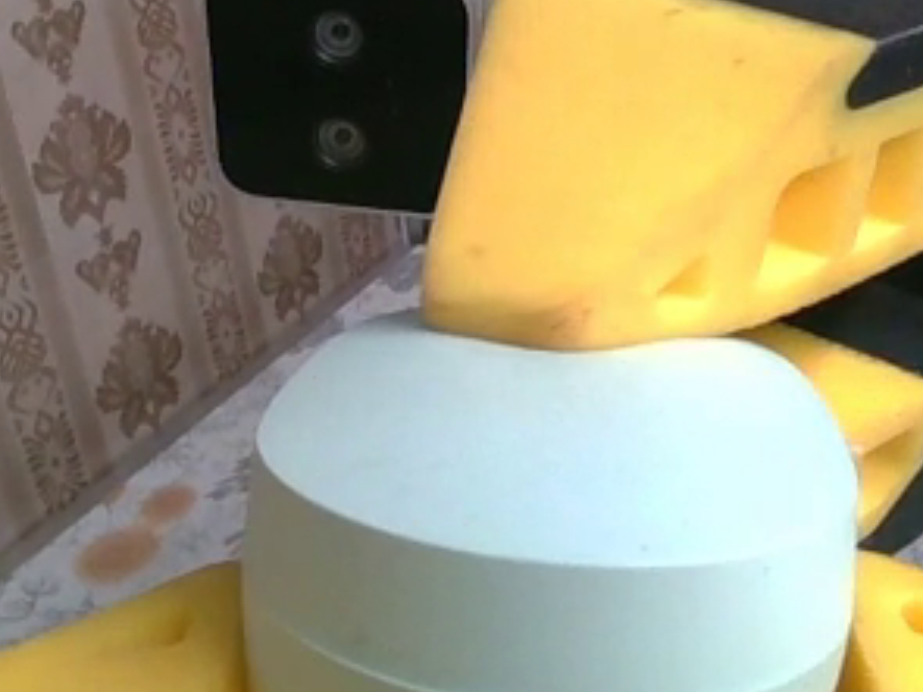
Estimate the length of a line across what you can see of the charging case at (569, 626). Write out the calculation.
Physical size ≈ 3.5 cm
Endpoints: (244, 600), (843, 649)
Size in pixels = √((843 − 244)² + (649 − 600)²) = 601 px
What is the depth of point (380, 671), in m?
0.064
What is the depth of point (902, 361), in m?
0.148
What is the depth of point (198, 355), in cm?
75.1
